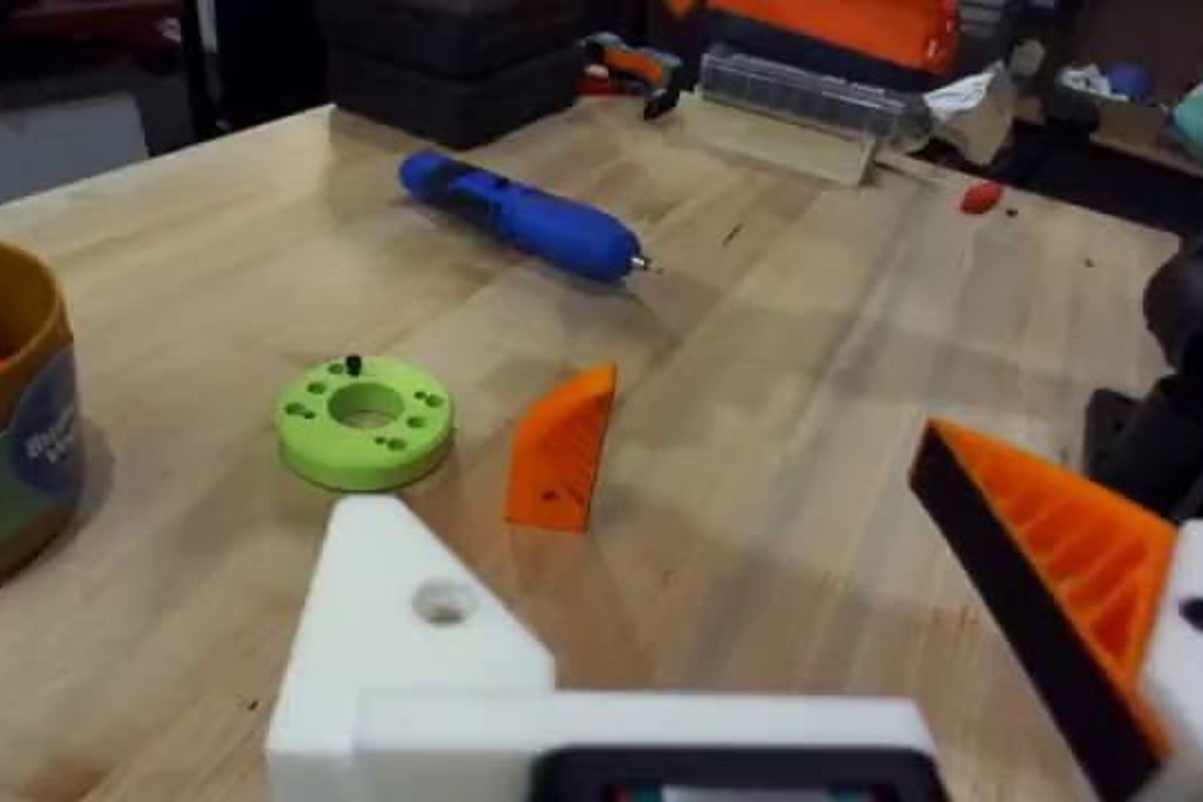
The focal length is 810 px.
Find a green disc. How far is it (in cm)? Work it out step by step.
Position in the image: (364, 411)
Endpoints: (277, 424), (451, 424)
Apparent span = 451 - 277 = 174 px
Actual span ≈ 8.4 cm
Depth = focal length * actual span / apparent span = 810 * 8.4 / 174 = 39.1 cm
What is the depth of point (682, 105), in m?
0.932
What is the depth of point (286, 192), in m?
0.639
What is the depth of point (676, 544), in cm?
39.1
